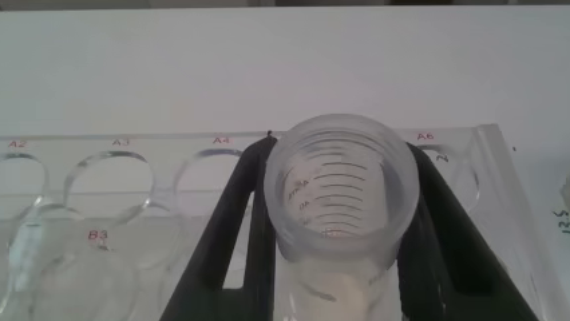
Give me the depth of pixel 487,308.
Answer:
0.074 meters.
Please tell me the depth of pixel 567,70 as seen from the camera.
Answer:
0.269 meters.
Estimate the camera's range to pixel 509,7.
Answer:
0.306 meters.
Is pixel 3,59 or pixel 538,195 the nearer one?
Answer:
Pixel 538,195.
